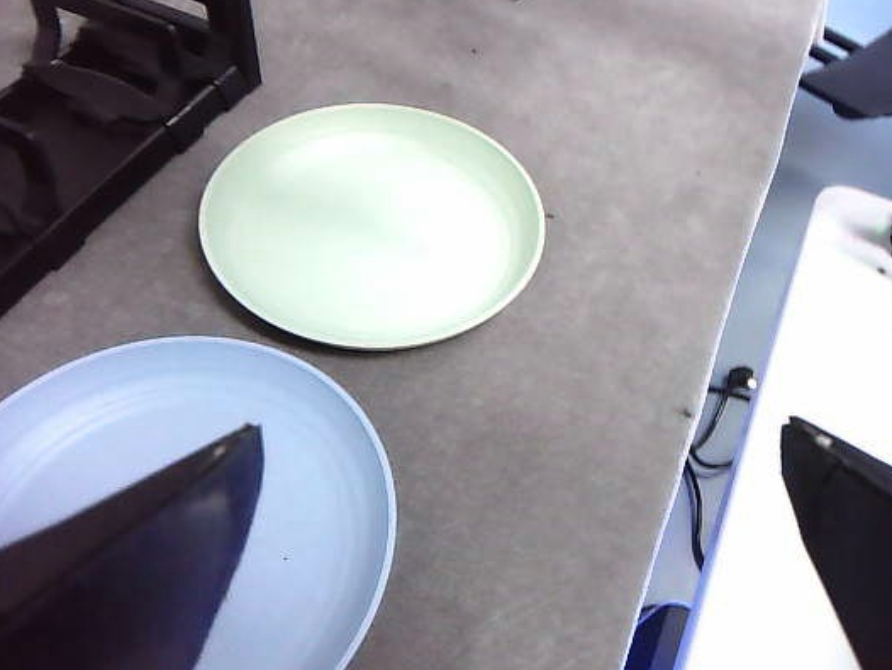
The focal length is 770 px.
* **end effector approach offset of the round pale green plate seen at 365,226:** 13.7 in.
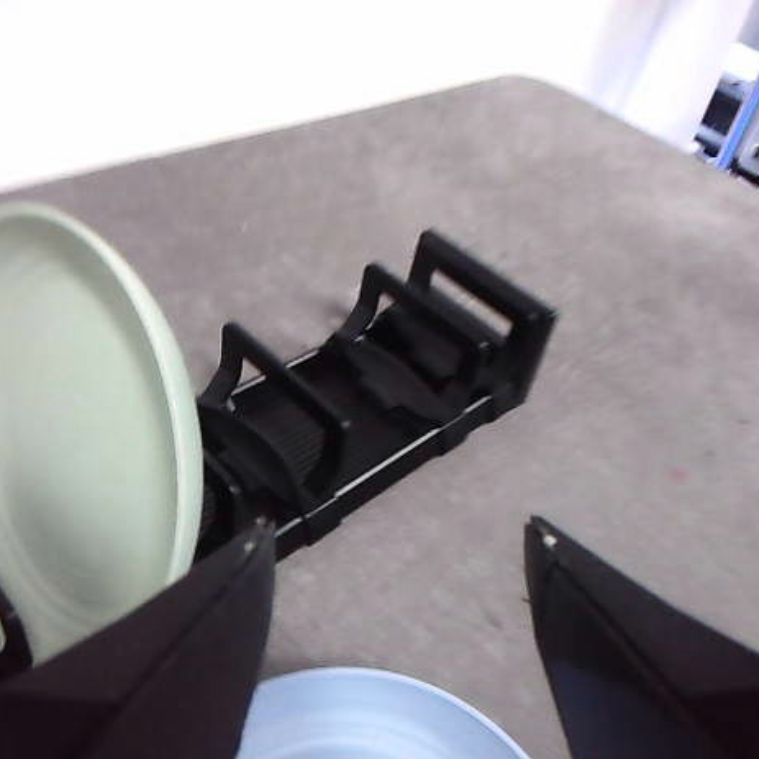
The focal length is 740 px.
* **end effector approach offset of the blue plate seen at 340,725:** 5.8 in.
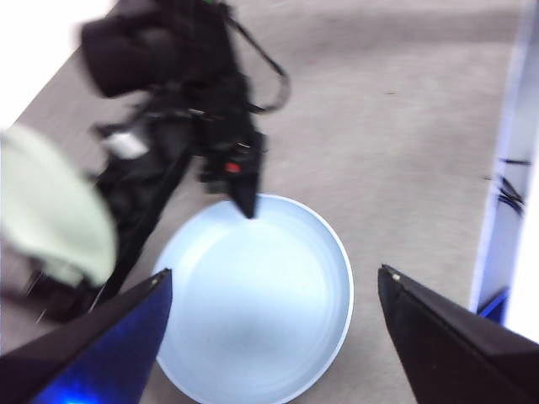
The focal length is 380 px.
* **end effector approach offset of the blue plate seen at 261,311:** 7.6 in.
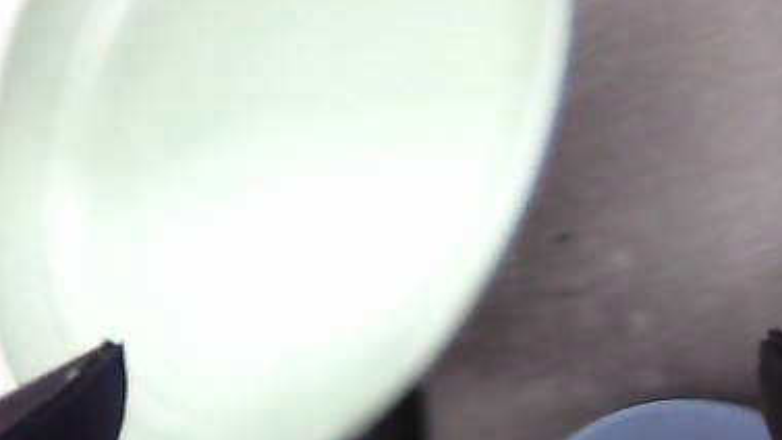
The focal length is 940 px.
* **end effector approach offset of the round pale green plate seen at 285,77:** 5.9 in.
